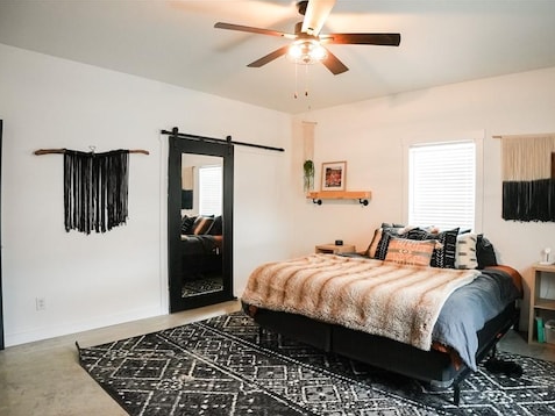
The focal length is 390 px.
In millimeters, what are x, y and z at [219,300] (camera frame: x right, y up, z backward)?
(-748, -1215, -5183)

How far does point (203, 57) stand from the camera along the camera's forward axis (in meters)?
3.81

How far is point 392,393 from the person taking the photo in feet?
8.41

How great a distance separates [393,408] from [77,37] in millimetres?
3778

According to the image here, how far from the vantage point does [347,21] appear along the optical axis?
2.90 meters

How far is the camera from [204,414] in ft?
7.96

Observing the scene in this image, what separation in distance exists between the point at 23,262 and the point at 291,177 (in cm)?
354

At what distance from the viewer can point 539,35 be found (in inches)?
117

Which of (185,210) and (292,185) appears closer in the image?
(185,210)

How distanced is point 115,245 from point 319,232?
8.92 feet

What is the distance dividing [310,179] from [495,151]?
102 inches

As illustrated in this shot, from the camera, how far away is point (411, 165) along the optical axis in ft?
15.5

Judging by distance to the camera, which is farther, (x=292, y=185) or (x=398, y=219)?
(x=292, y=185)

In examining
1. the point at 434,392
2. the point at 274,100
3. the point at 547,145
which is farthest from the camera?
the point at 274,100

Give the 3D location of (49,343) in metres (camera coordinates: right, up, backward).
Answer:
(-2.05, -1.23, -3.73)

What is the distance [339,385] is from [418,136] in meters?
3.14

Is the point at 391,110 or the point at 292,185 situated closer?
the point at 391,110

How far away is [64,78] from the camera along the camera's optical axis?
13.0ft

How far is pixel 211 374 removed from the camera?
2963 mm

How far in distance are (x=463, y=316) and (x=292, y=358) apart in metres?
1.48

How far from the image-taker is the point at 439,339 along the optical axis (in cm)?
227

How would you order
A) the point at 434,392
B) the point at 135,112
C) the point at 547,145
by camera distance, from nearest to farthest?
the point at 434,392 → the point at 547,145 → the point at 135,112

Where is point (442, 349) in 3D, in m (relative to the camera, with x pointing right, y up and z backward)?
(1.01, -0.86, -2.27)
